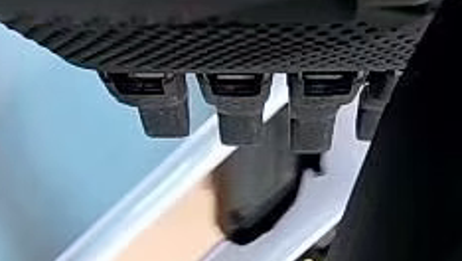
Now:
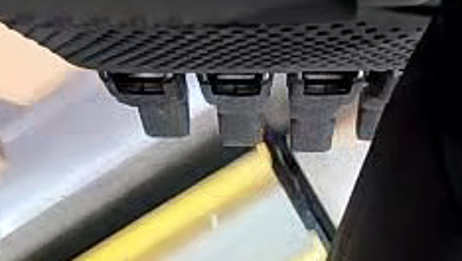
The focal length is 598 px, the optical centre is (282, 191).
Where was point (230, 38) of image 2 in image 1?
on the gripper
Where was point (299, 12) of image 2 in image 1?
on the gripper
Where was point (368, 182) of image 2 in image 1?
on the gripper
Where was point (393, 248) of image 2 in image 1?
on the gripper
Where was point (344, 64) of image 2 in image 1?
on the gripper
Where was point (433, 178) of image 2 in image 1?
on the gripper
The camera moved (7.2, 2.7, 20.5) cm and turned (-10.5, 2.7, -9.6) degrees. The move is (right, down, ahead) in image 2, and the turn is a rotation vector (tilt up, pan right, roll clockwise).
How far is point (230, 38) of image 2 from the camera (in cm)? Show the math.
Same point in image 1: it moves with the camera, so can't triangulate
Estimated depth ≈ 8.2 cm
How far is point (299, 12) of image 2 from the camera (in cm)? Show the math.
Same point in image 1: it moves with the camera, so can't triangulate
Estimated depth ≈ 6.0 cm
